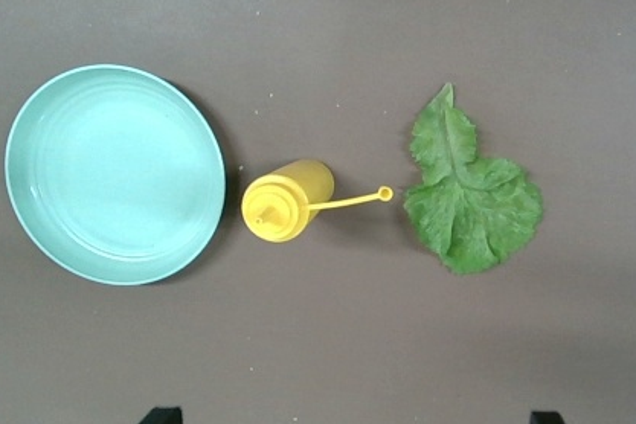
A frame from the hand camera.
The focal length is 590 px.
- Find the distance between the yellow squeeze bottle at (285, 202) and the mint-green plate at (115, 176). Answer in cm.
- About 23.9cm.
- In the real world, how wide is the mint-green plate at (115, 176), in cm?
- About 19.9cm.
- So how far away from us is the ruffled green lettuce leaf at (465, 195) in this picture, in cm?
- About 53.2cm.
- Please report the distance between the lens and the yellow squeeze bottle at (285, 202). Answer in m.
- About 0.395m.
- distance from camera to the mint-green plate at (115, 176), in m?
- About 0.542m.
